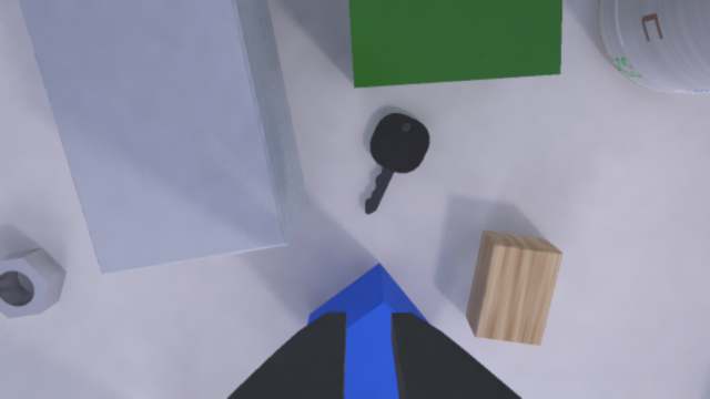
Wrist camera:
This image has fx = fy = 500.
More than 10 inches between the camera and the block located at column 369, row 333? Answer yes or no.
No.
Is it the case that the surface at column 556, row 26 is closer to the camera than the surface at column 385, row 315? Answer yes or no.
Yes.
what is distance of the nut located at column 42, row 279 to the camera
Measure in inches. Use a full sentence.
In camera coordinates, the nut located at column 42, row 279 has a depth of 8.3 inches.
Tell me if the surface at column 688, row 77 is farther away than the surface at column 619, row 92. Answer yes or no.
No.
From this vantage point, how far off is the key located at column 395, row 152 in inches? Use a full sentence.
The z-distance from the camera to the key located at column 395, row 152 is 8.1 inches.
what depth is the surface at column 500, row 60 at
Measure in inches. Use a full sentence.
The photo places the surface at column 500, row 60 at a depth of 5.7 inches.
